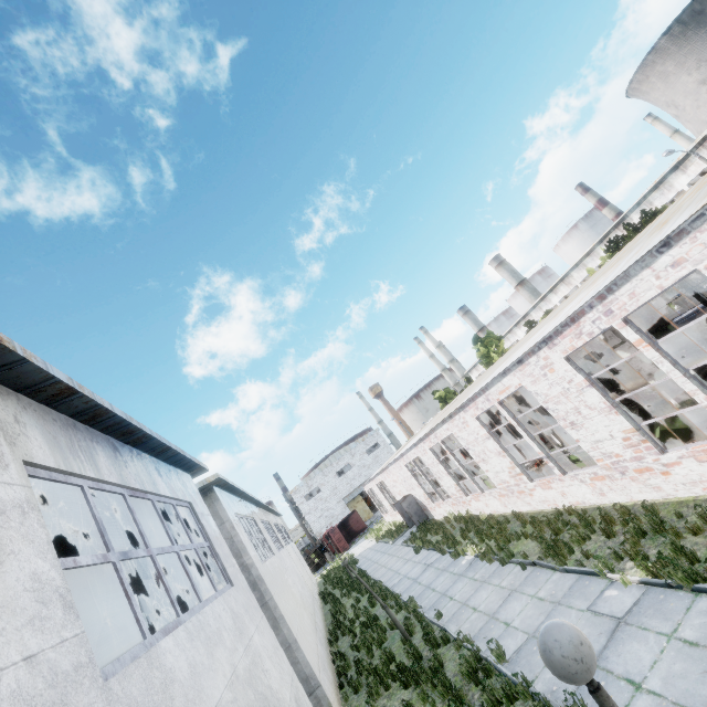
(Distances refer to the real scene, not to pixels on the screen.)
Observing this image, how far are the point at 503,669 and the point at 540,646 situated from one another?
7.55 metres

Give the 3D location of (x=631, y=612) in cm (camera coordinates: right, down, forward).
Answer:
(535, 499, 681)

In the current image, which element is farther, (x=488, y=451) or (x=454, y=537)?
(x=454, y=537)

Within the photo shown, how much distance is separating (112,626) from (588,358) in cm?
4132

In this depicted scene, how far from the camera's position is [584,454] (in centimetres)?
1238

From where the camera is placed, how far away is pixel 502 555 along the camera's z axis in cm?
1291

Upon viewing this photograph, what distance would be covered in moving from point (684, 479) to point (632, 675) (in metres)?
4.93

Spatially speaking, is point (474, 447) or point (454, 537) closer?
point (474, 447)

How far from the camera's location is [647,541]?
26.9 feet

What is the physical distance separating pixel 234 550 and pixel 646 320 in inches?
890

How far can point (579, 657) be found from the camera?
209cm

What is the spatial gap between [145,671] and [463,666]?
8015 mm

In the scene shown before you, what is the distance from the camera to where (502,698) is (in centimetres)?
701

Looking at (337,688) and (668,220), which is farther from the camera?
(337,688)

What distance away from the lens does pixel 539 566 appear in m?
10.5

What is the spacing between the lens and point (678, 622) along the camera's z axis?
5.97 m

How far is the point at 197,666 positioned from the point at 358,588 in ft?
68.0

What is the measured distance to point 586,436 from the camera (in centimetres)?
1033

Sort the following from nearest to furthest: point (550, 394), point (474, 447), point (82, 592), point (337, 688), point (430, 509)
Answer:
1. point (82, 592)
2. point (550, 394)
3. point (337, 688)
4. point (474, 447)
5. point (430, 509)

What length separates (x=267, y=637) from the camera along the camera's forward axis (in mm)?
7855

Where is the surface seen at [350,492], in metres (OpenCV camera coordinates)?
(-0.46, 23.29, 59.38)

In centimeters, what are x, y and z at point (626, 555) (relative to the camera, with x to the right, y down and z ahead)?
(616, 454, 797)

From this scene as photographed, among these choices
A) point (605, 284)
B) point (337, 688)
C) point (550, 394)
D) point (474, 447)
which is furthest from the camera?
point (474, 447)
